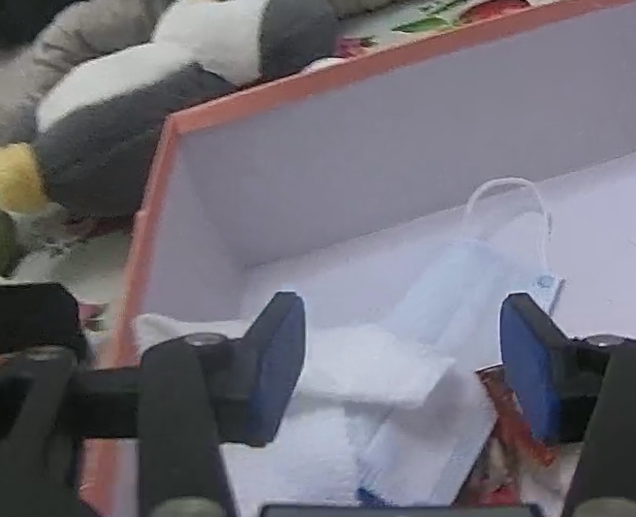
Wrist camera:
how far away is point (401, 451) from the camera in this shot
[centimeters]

Approx. 27.6 cm.

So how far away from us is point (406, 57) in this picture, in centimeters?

Approx. 38.7 cm.

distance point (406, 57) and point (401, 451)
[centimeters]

Approx. 21.9 cm.

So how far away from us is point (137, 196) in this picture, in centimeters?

Approx. 50.4 cm.

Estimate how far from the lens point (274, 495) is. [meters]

Approx. 0.258 m.

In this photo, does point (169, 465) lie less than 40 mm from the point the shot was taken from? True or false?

False.

